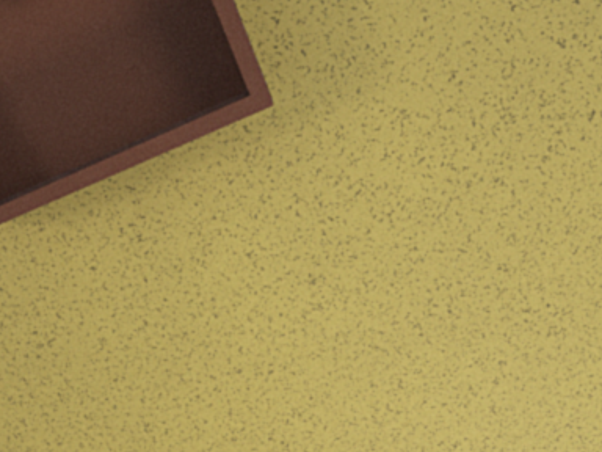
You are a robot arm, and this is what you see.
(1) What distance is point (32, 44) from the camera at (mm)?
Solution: Its depth is about 239mm.
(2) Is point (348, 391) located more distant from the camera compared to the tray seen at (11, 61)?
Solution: yes
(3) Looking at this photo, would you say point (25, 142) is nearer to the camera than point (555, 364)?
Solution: yes
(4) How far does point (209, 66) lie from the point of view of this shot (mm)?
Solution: About 247mm from the camera.
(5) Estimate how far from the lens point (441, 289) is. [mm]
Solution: About 290mm.
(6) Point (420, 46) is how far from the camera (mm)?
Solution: Depth: 254mm.
